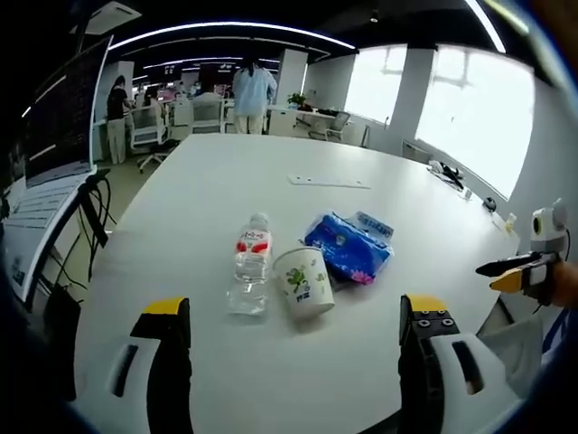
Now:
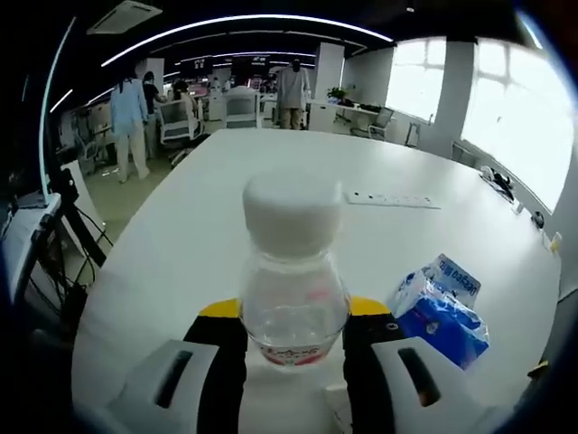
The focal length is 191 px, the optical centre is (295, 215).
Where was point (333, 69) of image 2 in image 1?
[296, 75]
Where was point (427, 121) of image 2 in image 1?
[383, 123]
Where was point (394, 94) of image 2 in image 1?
[352, 99]
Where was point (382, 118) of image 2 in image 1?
[339, 122]
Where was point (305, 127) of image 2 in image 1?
[265, 131]
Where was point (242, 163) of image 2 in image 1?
[214, 160]
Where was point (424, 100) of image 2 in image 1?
[381, 104]
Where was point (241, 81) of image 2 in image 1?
[207, 88]
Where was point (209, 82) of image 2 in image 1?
[174, 87]
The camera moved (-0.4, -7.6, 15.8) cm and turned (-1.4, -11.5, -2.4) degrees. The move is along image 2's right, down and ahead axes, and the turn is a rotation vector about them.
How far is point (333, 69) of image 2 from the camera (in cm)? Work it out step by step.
Match in image 1: (296, 75)
Lens distortion: too large to triangulate
Depth: about 439.0 cm
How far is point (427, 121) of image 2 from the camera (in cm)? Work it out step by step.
Match in image 1: (383, 123)
Lens distortion: too large to triangulate
Depth: about 250.2 cm
